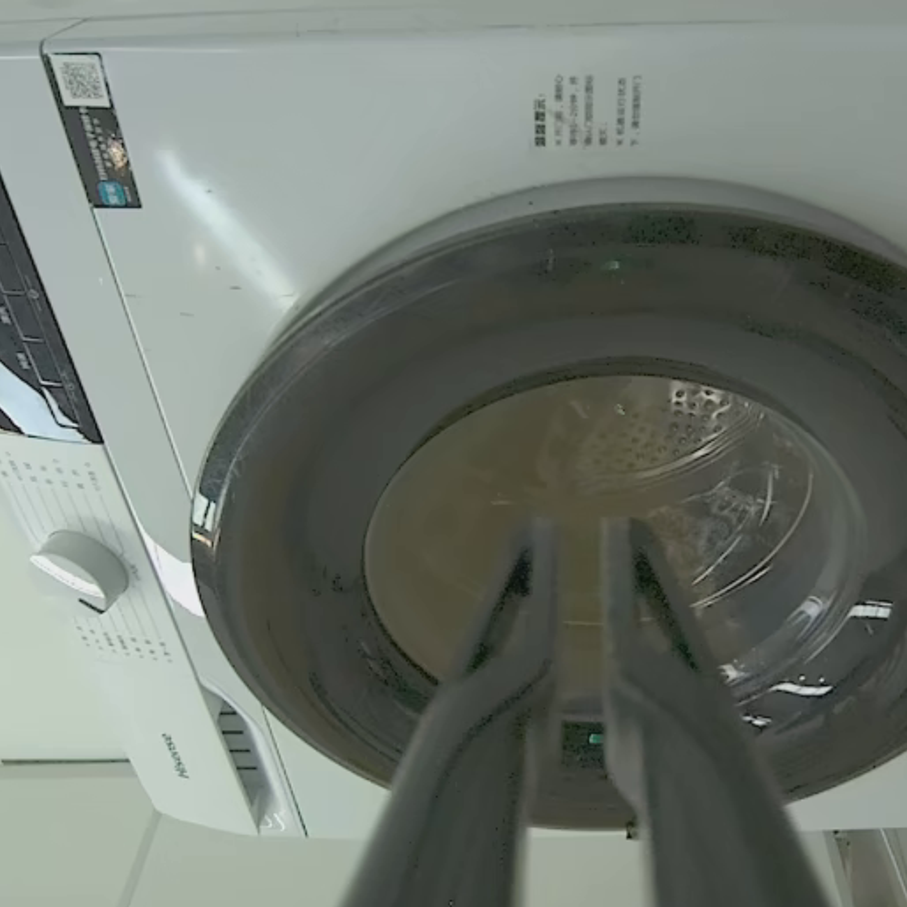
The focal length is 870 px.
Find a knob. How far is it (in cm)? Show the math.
Location: (85, 570)
Endpoints: (49, 538), (116, 599)
Apparent span = √((116 − 49)² + (599 − 538)²) = 91 px
Physical span ≈ 5.2 cm
Distance = focal length × physical span ÷ apparent span = 870 × 5.2 ÷ 91 = 49.7 cm
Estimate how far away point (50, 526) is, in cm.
52.1
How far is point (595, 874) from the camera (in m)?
1.281
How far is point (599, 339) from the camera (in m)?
0.400
